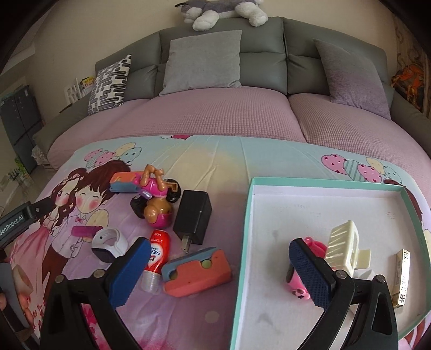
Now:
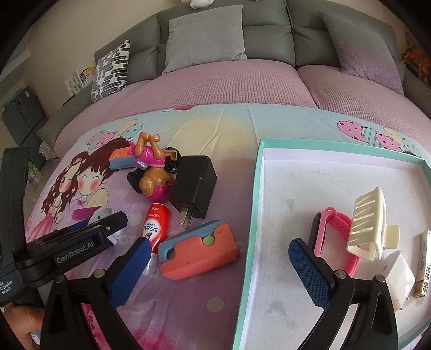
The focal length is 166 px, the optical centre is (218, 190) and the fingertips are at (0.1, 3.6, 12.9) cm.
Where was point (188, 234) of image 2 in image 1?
[189, 258]
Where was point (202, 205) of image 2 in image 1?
[200, 233]
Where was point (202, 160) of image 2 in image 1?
[201, 196]
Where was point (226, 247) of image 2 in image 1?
[221, 269]
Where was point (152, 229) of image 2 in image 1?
[155, 253]
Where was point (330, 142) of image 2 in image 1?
[313, 179]
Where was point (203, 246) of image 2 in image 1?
[202, 269]
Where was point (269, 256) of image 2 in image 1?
[257, 277]
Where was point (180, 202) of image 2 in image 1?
[182, 231]
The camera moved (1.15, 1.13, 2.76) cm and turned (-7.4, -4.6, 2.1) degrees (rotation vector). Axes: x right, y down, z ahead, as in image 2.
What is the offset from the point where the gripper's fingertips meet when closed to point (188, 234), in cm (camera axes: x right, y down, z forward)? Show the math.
Match in image 1: (189, 258)
Lens distortion: too large to triangulate
Depth ≈ 14.0 cm
Right of the camera ≈ -2.6 cm
Down from the camera ≈ 3.9 cm
Offset = (right, down, depth) - fingertips = (-2.6, 3.9, 14.0) - (0.1, 3.6, 12.9) = (-2.7, 0.3, 1.1) cm
Would closing now pinch that exact spot? maybe
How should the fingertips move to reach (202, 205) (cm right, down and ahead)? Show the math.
Match in image 1: (200, 233)
Lens distortion: too large to triangulate
Depth ≈ 15.4 cm
Right of the camera = (x - centre x) · depth / focal length = (202 - 218) · 15.4 / 166 = -1.5 cm
Down from the camera = (y - centre y) · depth / focal length = (205 - 190) · 15.4 / 166 = 1.4 cm
Offset = (right, down, depth) - fingertips = (-1.5, 1.4, 15.4) - (0.1, 3.6, 12.9) = (-1.6, -2.2, 2.5) cm
Would closing now pinch that exact spot? no
